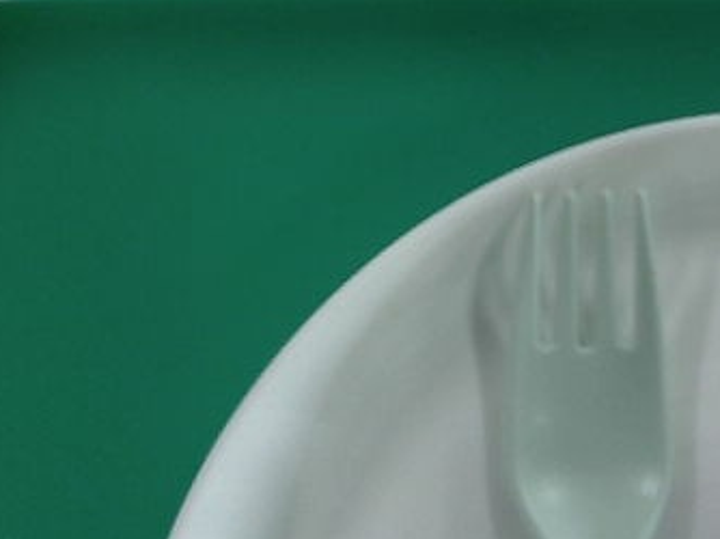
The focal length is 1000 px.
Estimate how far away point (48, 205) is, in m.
0.17
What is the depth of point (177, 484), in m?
0.16
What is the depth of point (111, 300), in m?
0.17
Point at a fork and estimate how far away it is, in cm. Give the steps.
Pixel: (585, 460)
Opposite edges: (505, 455), (667, 455)
Size in the image = 667 - 505 = 162 px
True size ≈ 2.4 cm
Distance = focal length * true size / size in the image = 1000 * 2.4 / 162 = 14.8 cm
